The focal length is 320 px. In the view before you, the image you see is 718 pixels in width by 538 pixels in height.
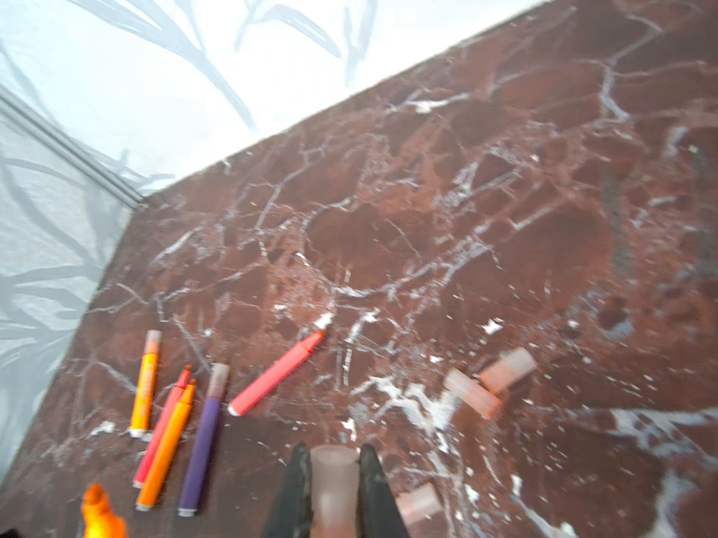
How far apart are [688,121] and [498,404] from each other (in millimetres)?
262

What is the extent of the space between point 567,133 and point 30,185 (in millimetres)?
879

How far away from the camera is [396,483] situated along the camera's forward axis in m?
0.23

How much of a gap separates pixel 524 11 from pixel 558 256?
1.168 ft

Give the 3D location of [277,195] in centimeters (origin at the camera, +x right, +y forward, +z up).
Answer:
(-12.7, 47.8, 10.5)

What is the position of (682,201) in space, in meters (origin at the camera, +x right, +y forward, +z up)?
(0.231, 0.254, 0.045)

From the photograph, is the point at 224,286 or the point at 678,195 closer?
the point at 678,195

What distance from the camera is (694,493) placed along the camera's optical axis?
0.18m

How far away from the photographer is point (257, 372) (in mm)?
332

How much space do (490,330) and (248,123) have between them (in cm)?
56.1

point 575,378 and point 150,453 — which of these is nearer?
point 575,378

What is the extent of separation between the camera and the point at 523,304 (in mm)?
261

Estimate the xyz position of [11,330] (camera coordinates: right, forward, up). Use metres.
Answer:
(-0.624, 0.509, -0.102)

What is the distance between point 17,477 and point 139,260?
1.160ft

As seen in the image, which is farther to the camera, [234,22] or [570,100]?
[234,22]

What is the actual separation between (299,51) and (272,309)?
1.302 ft

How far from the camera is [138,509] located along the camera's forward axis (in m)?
0.31

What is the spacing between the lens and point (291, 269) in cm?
38.5

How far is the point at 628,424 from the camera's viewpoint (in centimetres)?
20.4

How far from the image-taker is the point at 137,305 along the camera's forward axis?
0.50 meters

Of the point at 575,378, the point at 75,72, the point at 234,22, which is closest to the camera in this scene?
the point at 575,378

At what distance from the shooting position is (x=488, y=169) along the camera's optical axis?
33.8 centimetres

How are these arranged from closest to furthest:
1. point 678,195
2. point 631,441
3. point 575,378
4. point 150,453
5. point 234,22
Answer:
point 631,441, point 575,378, point 678,195, point 150,453, point 234,22
